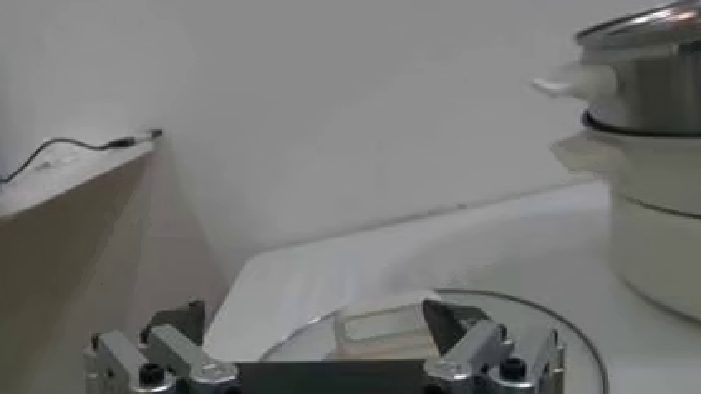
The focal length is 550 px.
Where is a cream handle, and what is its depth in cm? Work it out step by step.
Position in the image: (582, 80)
Endpoints: (532, 81), (617, 81)
Size in the image = 617 - 532 = 85 px
Physical size ~ 6.2 cm
Depth = focal length * physical size / size in the image = 550 * 6.2 / 85 = 40.1 cm
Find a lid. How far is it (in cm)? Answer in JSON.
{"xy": [375, 330], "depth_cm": 43.2}
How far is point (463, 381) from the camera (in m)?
0.15
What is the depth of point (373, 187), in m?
0.80
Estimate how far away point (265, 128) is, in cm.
80.0
